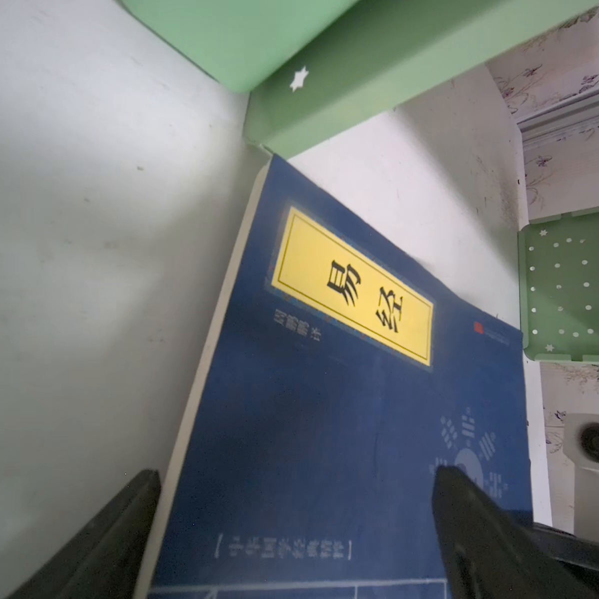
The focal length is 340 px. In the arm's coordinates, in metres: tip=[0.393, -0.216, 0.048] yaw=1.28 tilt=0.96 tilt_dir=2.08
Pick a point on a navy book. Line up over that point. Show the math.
Navy book: at (359, 381)
Going straight down, the gripper lands at: (277, 482)
Offset right in the picture ≈ 0.040 m
Offset up in the picture ≈ 0.026 m
Picture right, in the arm's axes = (cos(yaw), sin(yaw)) = (cos(1.28), sin(1.28)) = (0.287, 0.958)
Picture up, in the arm's axes = (-sin(yaw), cos(yaw)) = (-0.958, 0.287)
Move = offset right × picture right + offset up × picture up = 0.040 × (0.287, 0.958) + 0.026 × (-0.958, 0.287) = (-0.013, 0.046) m
Goal = tip + move = (0.393, -0.216) + (-0.013, 0.046) = (0.380, -0.170) m
Distance to move = √((-0.013)² + 0.046²) = 0.048 m
Lined up to begin with (within 0.02 m)? 0.048 ≥ 0.02, so no
